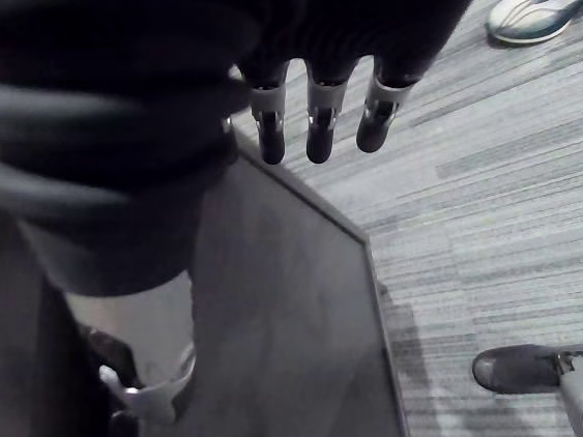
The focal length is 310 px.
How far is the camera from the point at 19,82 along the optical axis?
39mm

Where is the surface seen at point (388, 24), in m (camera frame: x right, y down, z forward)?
(0.022, -0.045, 0.076)

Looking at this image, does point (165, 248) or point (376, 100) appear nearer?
point (165, 248)

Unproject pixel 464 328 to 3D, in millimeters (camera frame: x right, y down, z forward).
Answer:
(322, 207, 593)

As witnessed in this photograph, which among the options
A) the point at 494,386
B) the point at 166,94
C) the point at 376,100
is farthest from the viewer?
the point at 494,386

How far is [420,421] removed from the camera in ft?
1.89

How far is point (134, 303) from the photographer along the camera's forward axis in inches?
2.62

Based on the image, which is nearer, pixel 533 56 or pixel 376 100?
pixel 376 100

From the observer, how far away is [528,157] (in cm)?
63.6

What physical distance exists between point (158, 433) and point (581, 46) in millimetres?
922

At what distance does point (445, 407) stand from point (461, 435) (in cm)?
4.7

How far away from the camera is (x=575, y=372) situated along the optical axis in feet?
1.20

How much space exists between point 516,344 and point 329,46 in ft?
2.17

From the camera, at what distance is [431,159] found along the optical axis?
0.73 m

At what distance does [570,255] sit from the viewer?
55.5 centimetres

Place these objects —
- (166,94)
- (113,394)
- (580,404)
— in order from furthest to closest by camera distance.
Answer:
(580,404), (113,394), (166,94)

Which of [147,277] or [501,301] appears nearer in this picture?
[147,277]

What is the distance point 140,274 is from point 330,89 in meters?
0.12

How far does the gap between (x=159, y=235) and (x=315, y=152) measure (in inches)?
7.34

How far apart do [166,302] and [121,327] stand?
0.01 m

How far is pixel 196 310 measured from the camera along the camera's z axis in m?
0.17

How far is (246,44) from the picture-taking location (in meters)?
0.05

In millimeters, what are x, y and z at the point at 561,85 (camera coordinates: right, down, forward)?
(525, -258, 649)
